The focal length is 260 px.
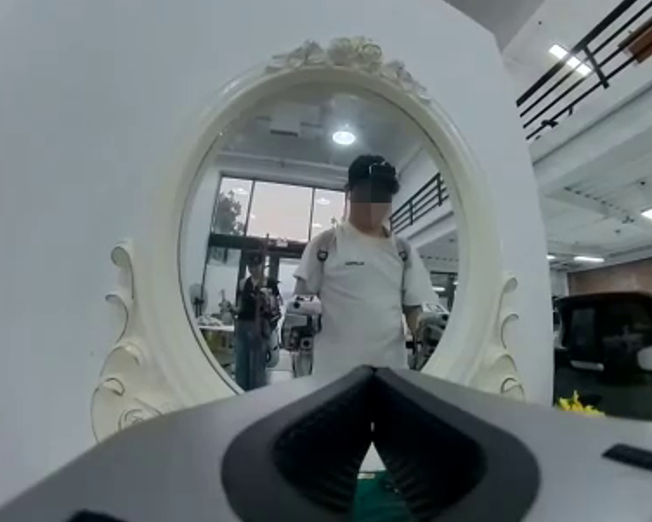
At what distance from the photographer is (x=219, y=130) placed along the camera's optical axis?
1.206 ft

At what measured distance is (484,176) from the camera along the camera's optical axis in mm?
406

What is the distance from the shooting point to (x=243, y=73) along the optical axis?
1.230ft

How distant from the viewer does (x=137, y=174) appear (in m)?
0.33

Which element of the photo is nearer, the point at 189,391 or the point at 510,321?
the point at 189,391

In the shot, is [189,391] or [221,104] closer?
[189,391]

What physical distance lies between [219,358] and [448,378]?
32.0 centimetres

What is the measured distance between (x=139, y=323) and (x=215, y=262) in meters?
0.13

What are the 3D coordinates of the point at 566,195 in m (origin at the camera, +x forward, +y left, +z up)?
(2.390, -2.974, 0.800)

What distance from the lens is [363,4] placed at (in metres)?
0.48

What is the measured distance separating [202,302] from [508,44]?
505.6 cm

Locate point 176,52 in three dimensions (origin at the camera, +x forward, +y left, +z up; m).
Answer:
(0.371, 0.287, 0.367)

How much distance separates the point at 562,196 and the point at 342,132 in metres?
3.50

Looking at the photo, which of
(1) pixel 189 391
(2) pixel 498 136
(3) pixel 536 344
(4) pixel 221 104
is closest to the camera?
(1) pixel 189 391

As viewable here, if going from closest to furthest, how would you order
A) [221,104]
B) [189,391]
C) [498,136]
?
[189,391], [221,104], [498,136]

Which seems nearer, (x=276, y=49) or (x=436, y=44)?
(x=276, y=49)

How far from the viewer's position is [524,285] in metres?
0.43

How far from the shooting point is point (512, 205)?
45.3 cm

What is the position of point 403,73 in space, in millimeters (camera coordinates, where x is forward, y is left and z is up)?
(402, -134, 349)

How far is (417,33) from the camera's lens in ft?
1.61

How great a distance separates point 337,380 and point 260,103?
1.469 feet

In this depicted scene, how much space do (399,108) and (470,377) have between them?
0.48 m

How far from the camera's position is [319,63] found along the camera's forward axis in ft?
1.28
